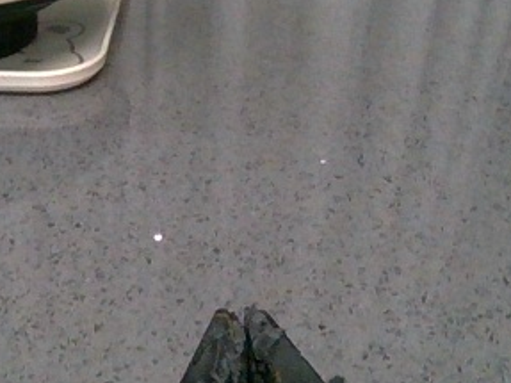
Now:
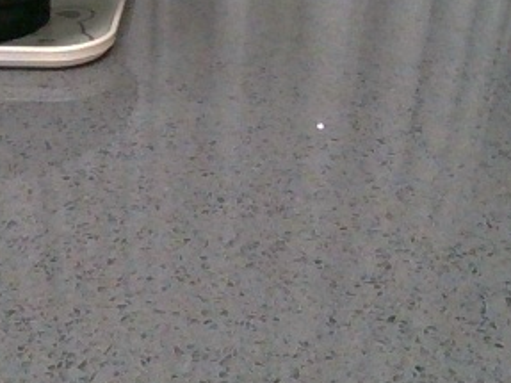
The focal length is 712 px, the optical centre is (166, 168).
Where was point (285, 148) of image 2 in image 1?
[286, 188]
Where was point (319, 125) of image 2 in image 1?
[322, 160]
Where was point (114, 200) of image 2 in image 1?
[102, 252]
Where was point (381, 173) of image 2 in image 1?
[389, 218]
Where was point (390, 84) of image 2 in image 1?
[396, 110]
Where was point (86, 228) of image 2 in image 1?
[71, 287]
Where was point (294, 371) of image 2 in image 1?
out of view
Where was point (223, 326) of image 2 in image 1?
out of view
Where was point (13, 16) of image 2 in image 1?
out of view
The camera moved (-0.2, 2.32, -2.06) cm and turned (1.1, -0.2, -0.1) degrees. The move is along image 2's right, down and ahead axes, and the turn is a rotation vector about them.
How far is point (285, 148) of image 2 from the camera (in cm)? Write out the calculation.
In image 1: (286, 188)
Lens distortion: small
Corrected for the turn = (286, 188) rotated by (-1.1, 0.2, 0.1) degrees = (289, 202)
Shift in y = 202 − 148 = 54 px
Pixels from centre = 202 − 168 = 34 px
Depth = (focal length × move down − pixels from centre × move ahead) ÷ shift = (712 × 2.32 − 34 × (-2.06)) ÷ 54 = (1651.84 − (-70.04)) ÷ 54 = 1721.88 ÷ 54 = 31.9 cm
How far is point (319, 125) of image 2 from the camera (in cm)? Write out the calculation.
In image 1: (322, 160)
Lens distortion: small
Corrected for the turn = (322, 160) rotated by (-1.1, 0.2, 0.1) degrees = (325, 174)
Shift in y = 174 − 125 = 49 px
Pixels from centre = 174 − 168 = 6 px
Depth = (focal length × move down − pixels from centre × move ahead) ÷ shift = (712 × 2.32 − 6 × (-2.06)) ÷ 49 = (1651.84 − (-12.36)) ÷ 49 = 1664.2 ÷ 49 = 34.0 cm
